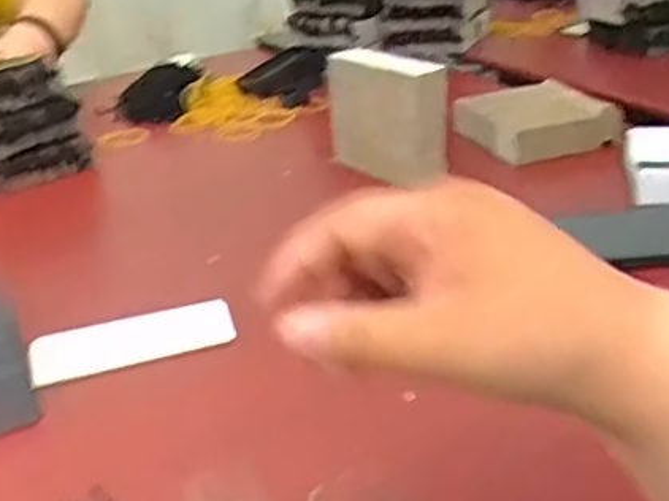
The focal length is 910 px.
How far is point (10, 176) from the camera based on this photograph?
35.14 inches

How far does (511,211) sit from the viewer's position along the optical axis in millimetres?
308

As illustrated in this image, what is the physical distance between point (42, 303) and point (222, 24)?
1.14 metres

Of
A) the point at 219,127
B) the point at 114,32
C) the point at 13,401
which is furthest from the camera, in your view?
the point at 114,32

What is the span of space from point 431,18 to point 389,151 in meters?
0.37

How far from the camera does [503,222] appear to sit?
0.992 feet

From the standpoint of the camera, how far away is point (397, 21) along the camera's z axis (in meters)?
1.12

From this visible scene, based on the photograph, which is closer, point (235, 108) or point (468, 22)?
point (235, 108)

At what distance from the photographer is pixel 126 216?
0.94 metres

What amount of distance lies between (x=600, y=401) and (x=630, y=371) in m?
0.01

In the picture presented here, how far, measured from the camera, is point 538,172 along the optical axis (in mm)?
835

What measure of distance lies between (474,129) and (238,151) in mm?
256

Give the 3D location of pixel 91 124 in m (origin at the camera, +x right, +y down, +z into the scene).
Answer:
(-0.305, -0.158, 1.125)

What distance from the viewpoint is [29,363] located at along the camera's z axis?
0.57 metres

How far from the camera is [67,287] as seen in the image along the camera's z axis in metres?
0.91

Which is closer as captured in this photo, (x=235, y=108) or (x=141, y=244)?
(x=141, y=244)

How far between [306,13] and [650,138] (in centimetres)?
46.1

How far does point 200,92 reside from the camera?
3.593ft

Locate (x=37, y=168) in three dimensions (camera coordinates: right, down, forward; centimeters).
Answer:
(-29.7, -8.2, 89.8)

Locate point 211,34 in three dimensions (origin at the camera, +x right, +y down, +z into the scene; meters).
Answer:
(-0.259, -0.457, 1.896)

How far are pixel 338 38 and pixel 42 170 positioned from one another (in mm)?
419

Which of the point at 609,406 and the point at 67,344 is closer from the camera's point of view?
the point at 609,406

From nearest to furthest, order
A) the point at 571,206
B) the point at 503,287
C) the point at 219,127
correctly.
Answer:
the point at 503,287
the point at 571,206
the point at 219,127
